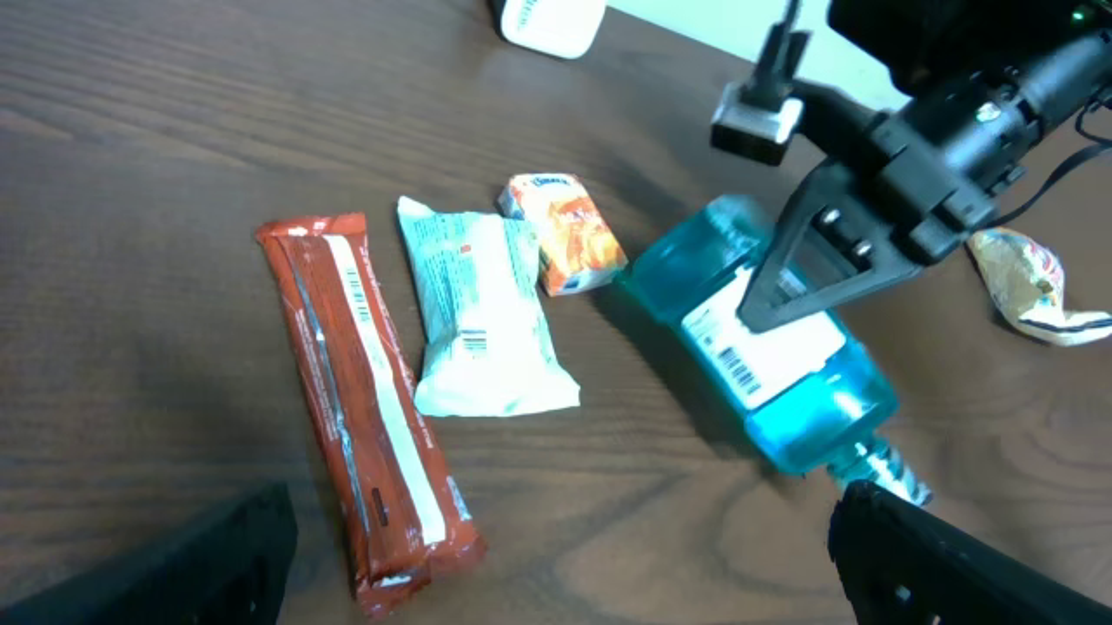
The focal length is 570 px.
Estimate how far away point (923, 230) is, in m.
0.236
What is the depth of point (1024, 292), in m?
0.618
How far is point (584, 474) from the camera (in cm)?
27.8
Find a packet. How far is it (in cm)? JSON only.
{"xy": [496, 375], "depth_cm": 24.9}
